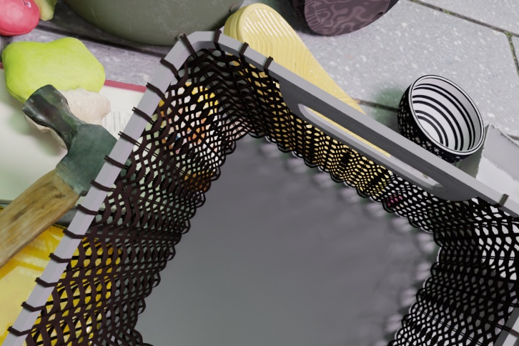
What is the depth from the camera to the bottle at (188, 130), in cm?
67.1
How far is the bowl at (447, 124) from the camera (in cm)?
86.4
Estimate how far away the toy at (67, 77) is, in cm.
61.5
